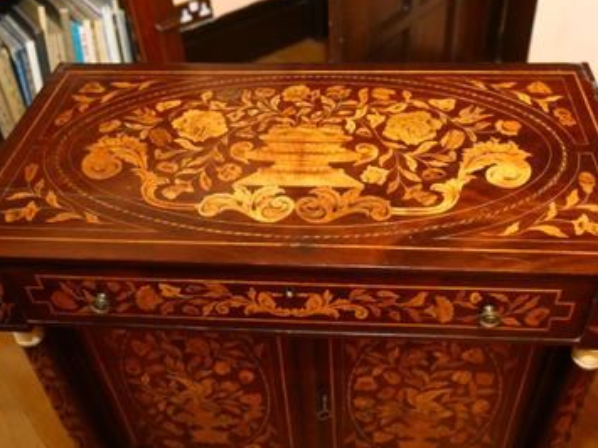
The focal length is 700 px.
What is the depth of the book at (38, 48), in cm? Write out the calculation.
Edges: (14, 5), (50, 74)
True size ≈ 22.2 cm
Size in pixels = √((50 - 14)² + (74 - 5)²) = 78 px
Distance = focal length × true size / size in pixels = 700 × 22.2 / 78 = 199.2 cm
